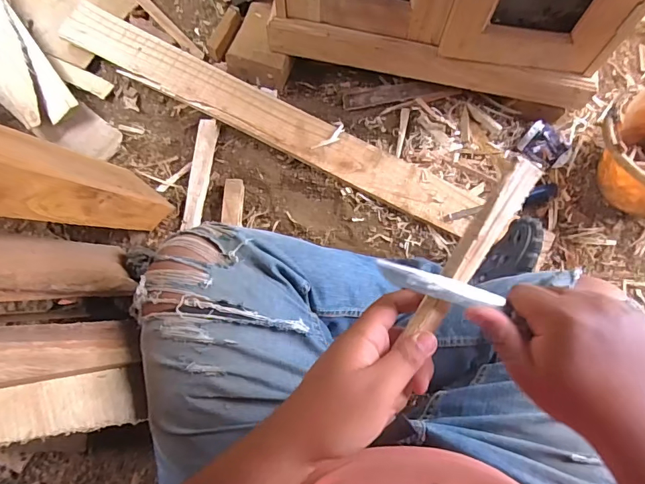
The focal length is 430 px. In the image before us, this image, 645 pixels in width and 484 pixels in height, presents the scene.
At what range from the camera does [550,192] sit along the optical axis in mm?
835

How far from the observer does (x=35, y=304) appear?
30.78 inches

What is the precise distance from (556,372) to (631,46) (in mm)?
1022

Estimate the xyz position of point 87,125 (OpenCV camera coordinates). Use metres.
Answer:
(-0.457, -0.226, 0.879)

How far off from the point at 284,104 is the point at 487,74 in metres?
0.400

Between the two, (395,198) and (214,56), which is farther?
(214,56)

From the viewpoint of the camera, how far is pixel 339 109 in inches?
35.77

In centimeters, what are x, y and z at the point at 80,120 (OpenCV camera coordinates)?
(-47.1, -23.6, 88.0)

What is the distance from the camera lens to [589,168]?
2.826ft

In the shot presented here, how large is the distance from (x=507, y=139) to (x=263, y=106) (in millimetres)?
509

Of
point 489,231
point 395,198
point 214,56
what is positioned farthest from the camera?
point 214,56

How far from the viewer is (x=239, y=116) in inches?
34.55

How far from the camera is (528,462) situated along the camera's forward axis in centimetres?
43.4

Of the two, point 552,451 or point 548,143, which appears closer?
point 552,451

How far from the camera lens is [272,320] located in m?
0.491

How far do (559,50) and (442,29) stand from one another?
21.4cm

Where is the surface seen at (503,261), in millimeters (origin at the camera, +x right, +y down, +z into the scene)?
(300, 33, 701)

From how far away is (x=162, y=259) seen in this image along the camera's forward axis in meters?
0.511

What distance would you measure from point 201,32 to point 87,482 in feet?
2.894

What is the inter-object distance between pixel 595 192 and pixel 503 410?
581 mm

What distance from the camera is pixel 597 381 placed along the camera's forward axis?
28.1 cm

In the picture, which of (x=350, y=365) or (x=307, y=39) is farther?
(x=307, y=39)

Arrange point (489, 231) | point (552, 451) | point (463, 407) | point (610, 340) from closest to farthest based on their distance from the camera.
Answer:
1. point (610, 340)
2. point (489, 231)
3. point (552, 451)
4. point (463, 407)
